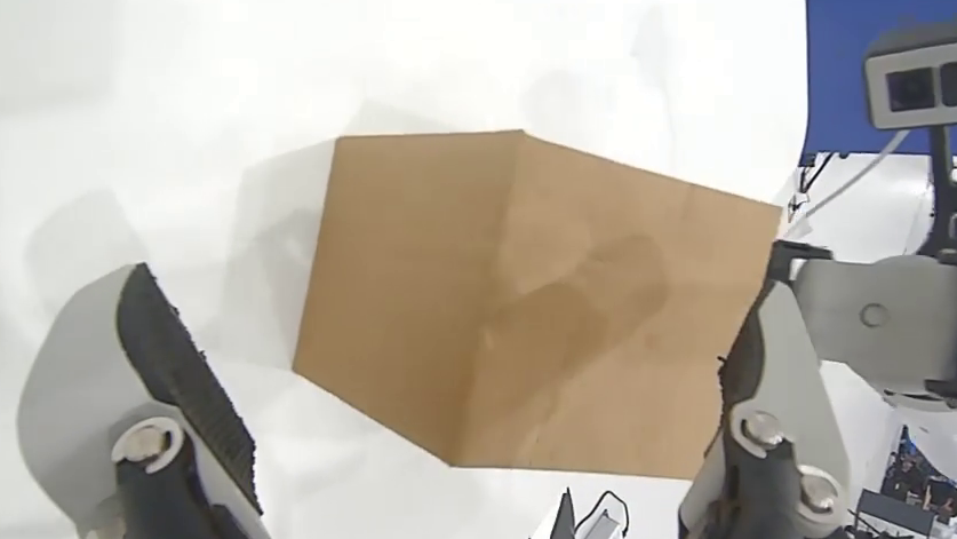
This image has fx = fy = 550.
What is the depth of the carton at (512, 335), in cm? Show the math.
Physical size ≈ 7.9 cm
Edges: (475, 468), (567, 146)
Size in the image = √((567 - 475)² + (468 - 146)²) = 335 px
Distance from the camera = focal length · physical size / size in the image = 550 · 7.9 / 335 = 13.0 cm
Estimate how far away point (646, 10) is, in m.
0.30
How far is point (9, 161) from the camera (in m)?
0.12
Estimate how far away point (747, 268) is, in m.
0.17
